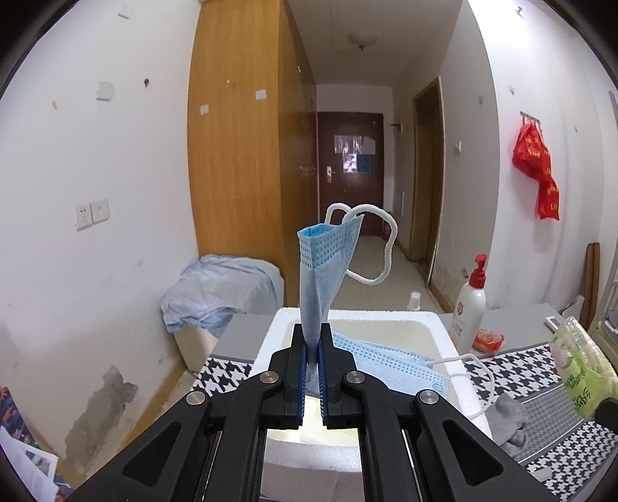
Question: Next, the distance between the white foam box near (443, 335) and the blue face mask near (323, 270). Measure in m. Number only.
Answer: 0.18

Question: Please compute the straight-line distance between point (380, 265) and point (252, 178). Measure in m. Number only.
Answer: 1.92

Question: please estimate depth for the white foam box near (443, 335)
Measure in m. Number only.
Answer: 0.20

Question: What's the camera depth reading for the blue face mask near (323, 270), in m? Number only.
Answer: 0.09

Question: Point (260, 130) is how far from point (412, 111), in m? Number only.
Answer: 2.13

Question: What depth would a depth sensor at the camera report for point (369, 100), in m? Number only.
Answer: 2.98

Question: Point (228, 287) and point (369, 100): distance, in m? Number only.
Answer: 3.55

